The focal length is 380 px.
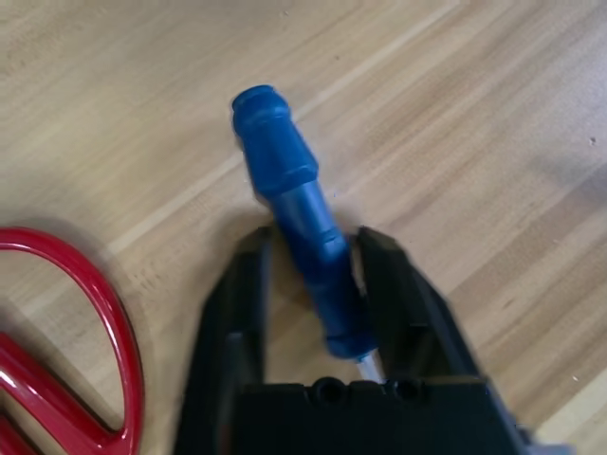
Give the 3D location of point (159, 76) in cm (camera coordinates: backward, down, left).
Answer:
(-12.7, -5.2, 4.9)

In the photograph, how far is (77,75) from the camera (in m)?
0.125

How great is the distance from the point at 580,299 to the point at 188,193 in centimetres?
14.5

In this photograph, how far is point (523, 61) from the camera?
0.444 ft

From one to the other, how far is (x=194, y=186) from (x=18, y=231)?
5.6cm

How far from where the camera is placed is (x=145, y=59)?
4.97 inches

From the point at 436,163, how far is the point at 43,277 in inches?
5.59

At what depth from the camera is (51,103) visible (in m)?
0.125

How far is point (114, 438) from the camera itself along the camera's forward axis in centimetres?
12.2

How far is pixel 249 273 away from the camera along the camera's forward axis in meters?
0.098

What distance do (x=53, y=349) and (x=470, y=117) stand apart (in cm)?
16.6

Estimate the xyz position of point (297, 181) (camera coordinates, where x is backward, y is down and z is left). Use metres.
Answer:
(-0.118, -0.015, 0.002)

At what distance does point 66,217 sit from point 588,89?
0.624 ft

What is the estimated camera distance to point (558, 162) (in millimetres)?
135

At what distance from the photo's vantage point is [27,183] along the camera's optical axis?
0.124m

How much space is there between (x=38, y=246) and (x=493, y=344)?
0.514 ft

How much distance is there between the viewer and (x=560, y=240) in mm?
135

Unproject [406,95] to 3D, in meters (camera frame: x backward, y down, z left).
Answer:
(-0.133, -0.048, -0.037)
